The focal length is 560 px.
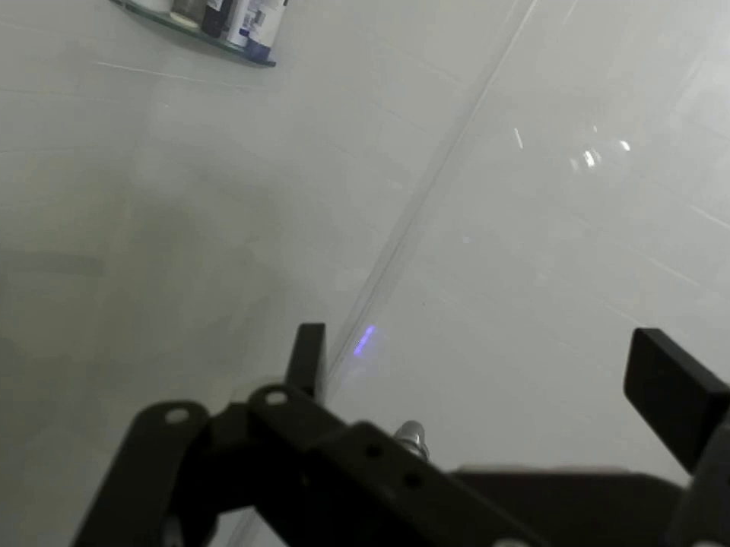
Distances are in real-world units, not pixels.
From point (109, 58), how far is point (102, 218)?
367 mm

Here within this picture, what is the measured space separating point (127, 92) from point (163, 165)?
0.174 metres

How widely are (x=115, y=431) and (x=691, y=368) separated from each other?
1601 mm

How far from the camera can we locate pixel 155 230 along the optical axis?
1.303 m

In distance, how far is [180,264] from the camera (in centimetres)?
131.4

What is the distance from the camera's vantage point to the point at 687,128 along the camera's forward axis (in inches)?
36.62

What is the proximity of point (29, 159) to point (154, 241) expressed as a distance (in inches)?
13.31

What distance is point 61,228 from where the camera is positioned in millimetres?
1179

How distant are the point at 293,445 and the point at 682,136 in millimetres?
1035

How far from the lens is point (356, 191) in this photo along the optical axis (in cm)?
115.9

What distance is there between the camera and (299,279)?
4.099 ft

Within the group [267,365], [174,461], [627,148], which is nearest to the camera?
[174,461]

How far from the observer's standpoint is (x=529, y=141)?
102.3 centimetres

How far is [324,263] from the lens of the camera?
122.3cm

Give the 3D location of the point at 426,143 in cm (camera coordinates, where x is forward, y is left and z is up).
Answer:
(108.9, -12.1, 25.5)

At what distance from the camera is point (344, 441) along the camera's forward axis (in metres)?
0.093

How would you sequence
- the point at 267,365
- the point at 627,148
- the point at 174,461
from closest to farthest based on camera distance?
the point at 174,461
the point at 627,148
the point at 267,365

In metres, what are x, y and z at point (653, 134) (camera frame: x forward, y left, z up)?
(0.950, -0.497, 0.240)

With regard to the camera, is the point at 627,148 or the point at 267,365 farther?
the point at 267,365

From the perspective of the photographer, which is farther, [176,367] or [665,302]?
[176,367]

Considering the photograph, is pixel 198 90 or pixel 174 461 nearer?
pixel 174 461

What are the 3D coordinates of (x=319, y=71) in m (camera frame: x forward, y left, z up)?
(1.110, 0.089, 0.402)

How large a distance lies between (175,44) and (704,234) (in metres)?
1.085
